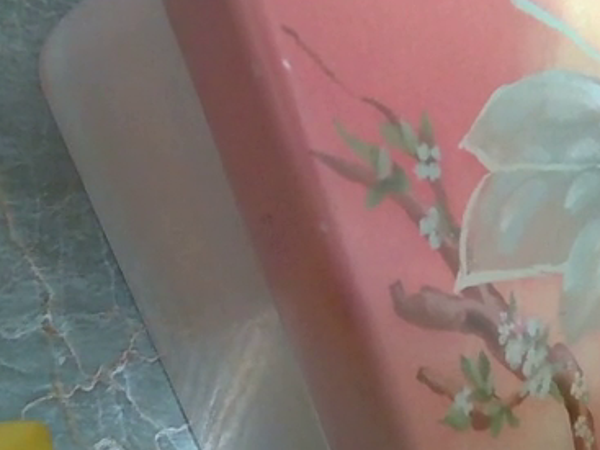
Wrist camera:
viewer distance to pixel <473, 207> (m): 0.062
distance camera to pixel <5, 370> (m): 0.120
depth of pixel <54, 77> (m): 0.113
distance camera to pixel <412, 7> (m): 0.057
viewer distance to pixel <576, 49> (m): 0.069
depth reading for pixel <546, 406> (m): 0.074
pixel <504, 25> range from camera (m): 0.063
